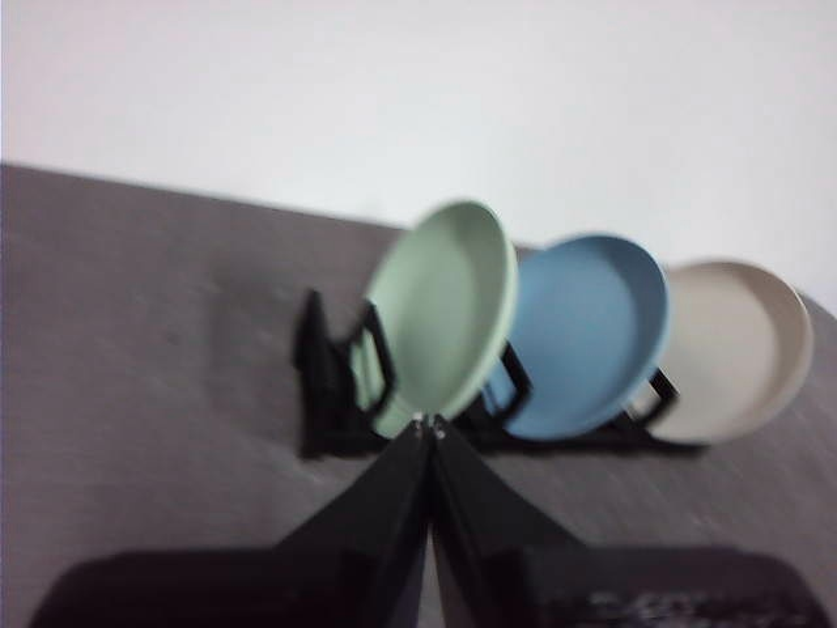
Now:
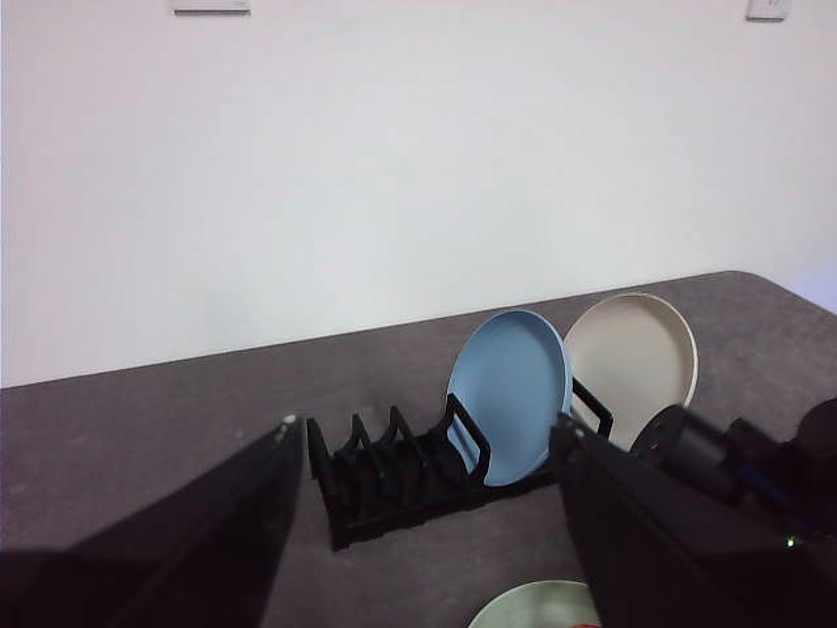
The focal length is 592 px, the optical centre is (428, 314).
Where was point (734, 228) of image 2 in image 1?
[812, 244]
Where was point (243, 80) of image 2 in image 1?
out of view
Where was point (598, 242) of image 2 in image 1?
[672, 211]
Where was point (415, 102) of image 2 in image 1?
out of view
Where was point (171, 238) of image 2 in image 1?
[192, 28]
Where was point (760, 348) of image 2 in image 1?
[819, 377]
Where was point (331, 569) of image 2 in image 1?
[294, 481]
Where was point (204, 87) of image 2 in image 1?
out of view
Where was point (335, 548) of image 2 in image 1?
[303, 457]
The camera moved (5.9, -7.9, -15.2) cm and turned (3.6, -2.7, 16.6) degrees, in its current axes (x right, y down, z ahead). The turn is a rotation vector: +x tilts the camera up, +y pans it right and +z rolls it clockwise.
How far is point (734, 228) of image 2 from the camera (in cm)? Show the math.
In image 1: (812, 244)
Lens distortion: small
Without the rotation = (812, 244) rotated by (-3.6, 2.7, -16.6) degrees = (816, 167)
Disparity in x = 816 - 734 = 82 px
Pixels from centre = 816 - 428 = 388 px
Depth = (focal length * move right - pixels from centre * move ahead) / disparity = (592 * 5.9 - 388 * (-15.2)) / 82 = (3492.8 - (-5897.6)) / 82 = 9390.4 / 82 = 114.5 cm
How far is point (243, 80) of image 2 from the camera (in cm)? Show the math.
In image 1: out of view, so can't triangulate
Depth by eye ~ 75.0 cm
